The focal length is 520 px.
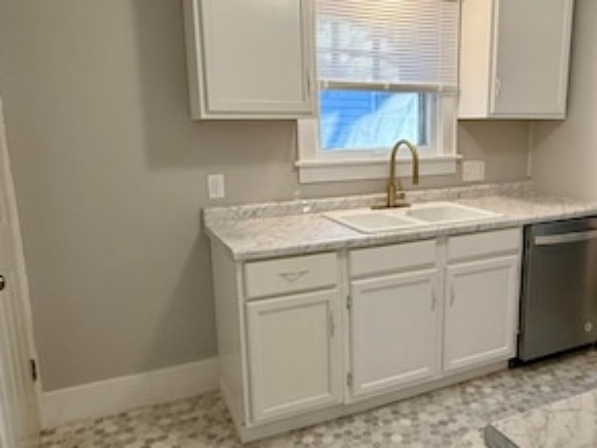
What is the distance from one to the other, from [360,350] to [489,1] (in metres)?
1.95

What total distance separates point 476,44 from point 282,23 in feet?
3.85

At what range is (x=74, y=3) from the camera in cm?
241

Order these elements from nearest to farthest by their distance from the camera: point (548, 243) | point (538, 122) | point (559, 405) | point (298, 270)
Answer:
point (559, 405) → point (298, 270) → point (548, 243) → point (538, 122)

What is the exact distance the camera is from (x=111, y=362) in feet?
8.81

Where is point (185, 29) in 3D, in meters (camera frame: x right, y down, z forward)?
(-0.48, -0.88, 2.50)

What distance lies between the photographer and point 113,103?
8.23ft

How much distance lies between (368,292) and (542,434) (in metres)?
1.64

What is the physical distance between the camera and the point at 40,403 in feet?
8.45

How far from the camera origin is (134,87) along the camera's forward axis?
2520 millimetres

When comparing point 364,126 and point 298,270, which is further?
point 364,126

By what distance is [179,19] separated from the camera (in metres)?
2.53

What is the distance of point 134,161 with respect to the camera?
8.43 feet

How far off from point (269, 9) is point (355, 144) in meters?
0.90

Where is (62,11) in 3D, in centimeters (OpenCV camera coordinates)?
(-95, -89, 240)

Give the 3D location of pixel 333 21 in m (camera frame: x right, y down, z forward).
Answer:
(0.21, -1.06, 2.78)

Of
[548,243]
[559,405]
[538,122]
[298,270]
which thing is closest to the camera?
[559,405]

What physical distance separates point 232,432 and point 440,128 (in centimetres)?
201

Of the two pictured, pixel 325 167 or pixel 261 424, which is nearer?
pixel 261 424

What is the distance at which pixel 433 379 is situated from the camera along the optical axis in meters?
2.58

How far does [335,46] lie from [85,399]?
2142 millimetres

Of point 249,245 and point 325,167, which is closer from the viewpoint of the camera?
point 249,245

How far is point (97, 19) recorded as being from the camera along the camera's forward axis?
2.44 meters
